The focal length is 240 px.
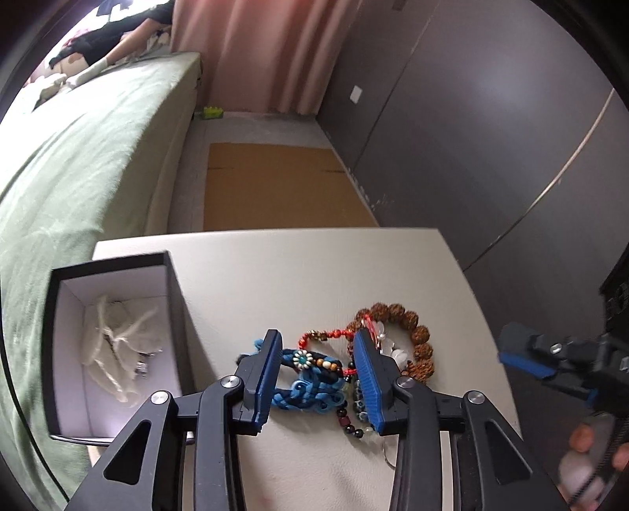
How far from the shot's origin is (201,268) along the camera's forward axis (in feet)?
0.644

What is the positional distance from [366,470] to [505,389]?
214 mm

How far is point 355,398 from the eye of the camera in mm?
173

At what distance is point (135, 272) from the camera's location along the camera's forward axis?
0.131 meters

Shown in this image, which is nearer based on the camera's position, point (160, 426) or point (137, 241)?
point (160, 426)

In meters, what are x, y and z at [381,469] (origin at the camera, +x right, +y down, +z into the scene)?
(0.053, 0.160, 0.144)

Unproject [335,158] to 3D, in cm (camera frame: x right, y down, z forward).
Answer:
(10.6, -61.7, 120.5)

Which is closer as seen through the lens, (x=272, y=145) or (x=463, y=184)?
(x=463, y=184)

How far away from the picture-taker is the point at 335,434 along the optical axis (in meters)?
0.155

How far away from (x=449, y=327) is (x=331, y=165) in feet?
3.622

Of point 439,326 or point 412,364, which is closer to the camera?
point 412,364

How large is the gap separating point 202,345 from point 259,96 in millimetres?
1496

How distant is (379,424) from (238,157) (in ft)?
3.820

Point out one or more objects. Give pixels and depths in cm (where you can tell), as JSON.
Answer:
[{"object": "brown rudraksha bead bracelet", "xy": [417, 333]}, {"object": "white table", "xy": [315, 268], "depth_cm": 23.2}, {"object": "crumpled pale drawstring pouch", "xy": [118, 346], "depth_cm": 10.8}, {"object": "blue braided bracelet", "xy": [310, 397]}]

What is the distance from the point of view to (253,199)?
0.874 m

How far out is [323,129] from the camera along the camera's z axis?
4.430ft

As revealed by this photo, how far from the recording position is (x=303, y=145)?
119.7cm

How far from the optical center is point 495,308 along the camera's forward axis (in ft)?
1.739
